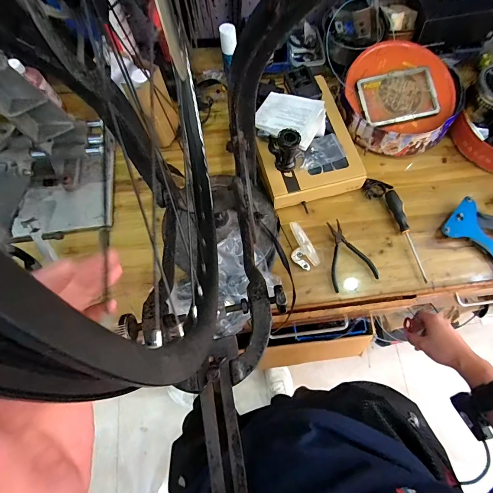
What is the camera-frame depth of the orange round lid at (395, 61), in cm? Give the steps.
Opposite edges: (344, 86), (456, 86)
Actual size across the view ≈ 27.0 cm
Size in the image = 456 − 344 = 112 px
Focal length ≈ 310 px
Distance from the camera = focal length × actual size / size in the image = 310 × 27.0 / 112 = 74.7 cm
